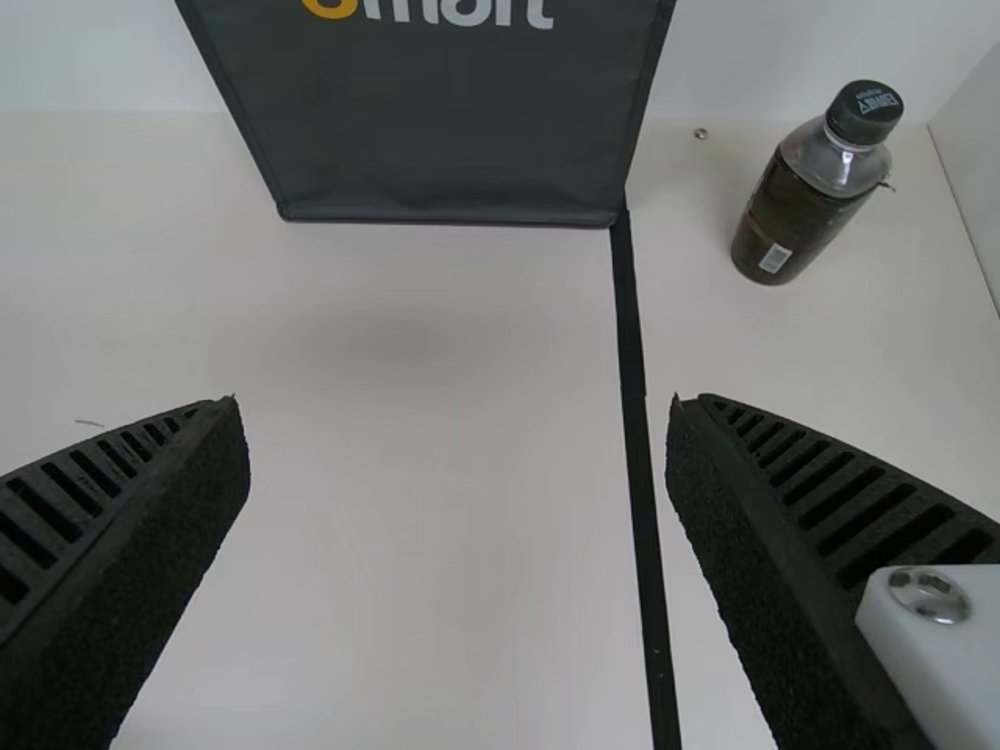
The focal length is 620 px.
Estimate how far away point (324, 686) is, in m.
0.383
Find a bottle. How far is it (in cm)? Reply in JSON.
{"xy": [805, 197], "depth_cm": 41.7}
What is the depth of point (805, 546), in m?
0.074
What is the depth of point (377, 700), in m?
0.380
